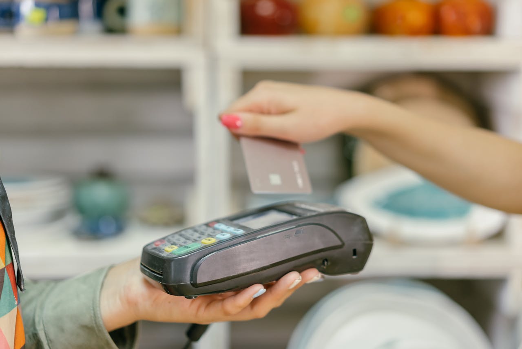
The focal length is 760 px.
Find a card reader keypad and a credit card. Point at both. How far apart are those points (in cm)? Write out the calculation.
Card reader keypad: at (195, 238), depth: about 65.5 cm
Credit card: at (275, 166), depth: about 71.1 cm
Offset in the image plane: about 9.3 cm
Depth offset = 71.1 - 65.5 = 5.6 cm
Total distance = sqrt(offset in the image plane^2 + depth offset^2) = sqrt(9.3^2 + 5.6^2) = 10.9 cm
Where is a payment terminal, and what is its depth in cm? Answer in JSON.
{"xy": [258, 248], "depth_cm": 63.5}
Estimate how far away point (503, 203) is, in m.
0.790
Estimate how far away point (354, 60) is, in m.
0.974
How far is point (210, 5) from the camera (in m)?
0.971
